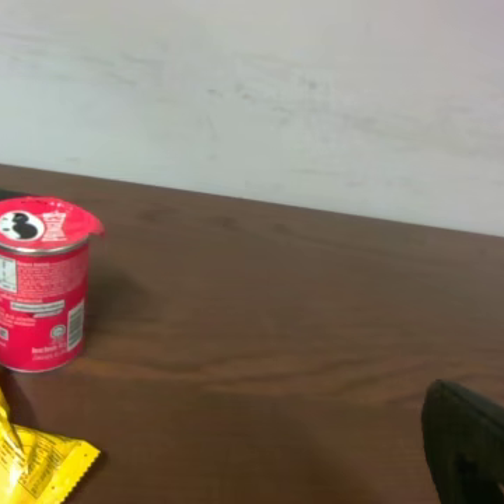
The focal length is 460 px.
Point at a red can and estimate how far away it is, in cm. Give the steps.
Pixel: (37, 230)
Edges: (40, 198), (40, 370)
Span in pixels = 370 - 198 = 172 px
True span: about 11.7 cm
Distance from the camera = focal length * true span / span in pixels = 460 * 11.7 / 172 = 31.3 cm
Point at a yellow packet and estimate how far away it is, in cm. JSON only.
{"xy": [37, 462], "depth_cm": 23.7}
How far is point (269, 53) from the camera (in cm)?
54.5
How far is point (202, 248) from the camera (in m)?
0.490
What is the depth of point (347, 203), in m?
0.640
